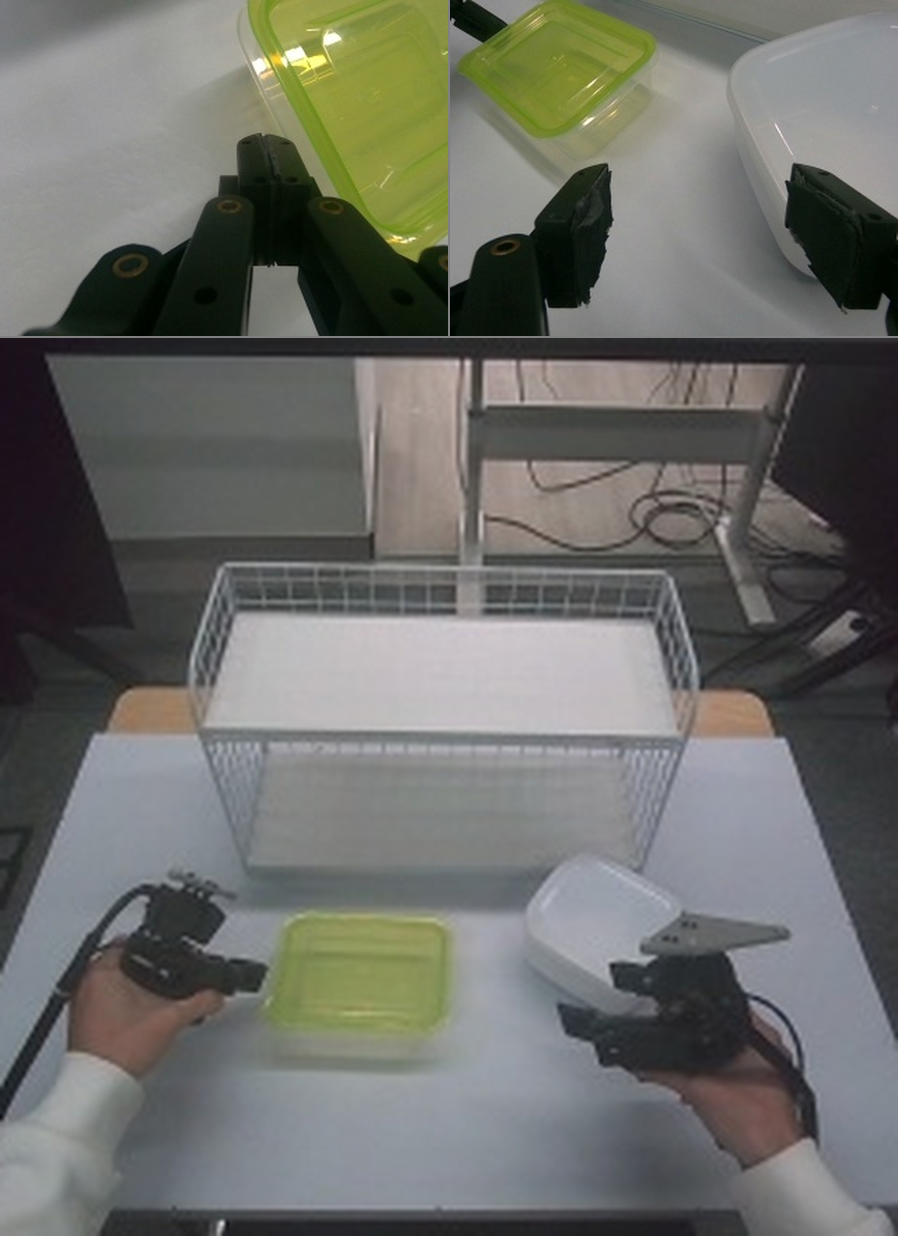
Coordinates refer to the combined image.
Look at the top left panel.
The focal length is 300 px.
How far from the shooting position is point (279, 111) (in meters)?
0.149

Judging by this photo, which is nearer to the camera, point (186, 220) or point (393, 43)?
point (186, 220)

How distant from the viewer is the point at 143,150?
0.133 m

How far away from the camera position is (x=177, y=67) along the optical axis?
14.3 cm

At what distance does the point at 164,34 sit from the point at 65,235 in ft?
0.322

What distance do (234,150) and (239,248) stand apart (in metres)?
0.082

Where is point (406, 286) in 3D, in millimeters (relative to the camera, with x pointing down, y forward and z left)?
(21, 51, -32)

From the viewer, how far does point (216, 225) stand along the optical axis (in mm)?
70

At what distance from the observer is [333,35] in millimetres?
163

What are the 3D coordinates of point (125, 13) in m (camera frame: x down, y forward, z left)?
(-0.071, 0.142, 0.045)

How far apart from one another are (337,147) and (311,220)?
0.089 metres

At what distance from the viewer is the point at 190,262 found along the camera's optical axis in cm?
6.0

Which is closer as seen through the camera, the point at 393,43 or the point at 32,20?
the point at 32,20

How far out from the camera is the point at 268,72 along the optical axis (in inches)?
5.98

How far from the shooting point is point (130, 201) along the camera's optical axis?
129 mm

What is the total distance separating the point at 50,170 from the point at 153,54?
2.60 inches

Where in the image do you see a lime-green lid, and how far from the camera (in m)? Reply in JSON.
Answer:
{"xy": [395, 105], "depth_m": 0.164}

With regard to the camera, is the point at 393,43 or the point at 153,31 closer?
the point at 153,31
